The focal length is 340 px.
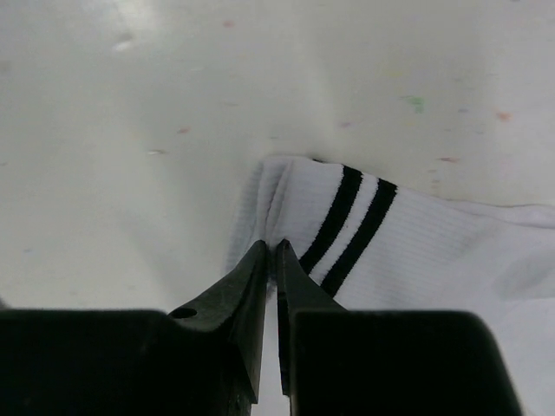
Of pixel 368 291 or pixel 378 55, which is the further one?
pixel 368 291

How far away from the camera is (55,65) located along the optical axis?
0.122m

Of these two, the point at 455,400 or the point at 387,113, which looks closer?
the point at 455,400

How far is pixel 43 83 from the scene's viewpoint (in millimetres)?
124

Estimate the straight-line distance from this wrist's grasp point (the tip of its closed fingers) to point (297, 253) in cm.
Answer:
1.3

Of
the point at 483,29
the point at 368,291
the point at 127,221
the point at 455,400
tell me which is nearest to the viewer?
the point at 455,400

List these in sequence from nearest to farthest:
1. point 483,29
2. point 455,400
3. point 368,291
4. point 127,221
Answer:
1. point 455,400
2. point 483,29
3. point 127,221
4. point 368,291

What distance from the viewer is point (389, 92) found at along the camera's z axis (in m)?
0.135

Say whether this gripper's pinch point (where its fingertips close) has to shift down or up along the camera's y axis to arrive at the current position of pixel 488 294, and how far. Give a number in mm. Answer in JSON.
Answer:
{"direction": "down", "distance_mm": 28}

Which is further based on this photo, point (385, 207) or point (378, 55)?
point (385, 207)

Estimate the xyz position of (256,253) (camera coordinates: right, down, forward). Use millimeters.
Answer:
(-10, 17, 126)

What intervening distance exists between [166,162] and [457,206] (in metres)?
0.132

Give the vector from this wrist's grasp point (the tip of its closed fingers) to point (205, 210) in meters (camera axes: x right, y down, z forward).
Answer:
(-0.030, -0.017, 0.003)

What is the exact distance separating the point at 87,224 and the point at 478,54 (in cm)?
17.8

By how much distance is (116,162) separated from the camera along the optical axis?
0.140 metres

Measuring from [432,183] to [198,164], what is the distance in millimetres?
104

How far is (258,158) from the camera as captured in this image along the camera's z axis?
14.3 cm

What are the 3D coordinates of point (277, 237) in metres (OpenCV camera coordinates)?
(-0.003, 0.014, 0.148)

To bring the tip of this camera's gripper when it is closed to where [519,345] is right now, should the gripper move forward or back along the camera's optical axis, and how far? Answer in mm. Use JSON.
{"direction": "forward", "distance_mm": 59}

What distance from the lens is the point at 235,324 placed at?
6.4cm

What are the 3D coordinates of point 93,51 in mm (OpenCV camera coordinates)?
(-69, -55, 121)

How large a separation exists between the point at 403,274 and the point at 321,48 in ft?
0.366

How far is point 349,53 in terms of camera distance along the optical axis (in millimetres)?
127

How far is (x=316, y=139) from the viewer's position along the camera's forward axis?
0.465ft

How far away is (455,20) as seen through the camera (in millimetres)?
125

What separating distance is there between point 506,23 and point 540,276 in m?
0.128
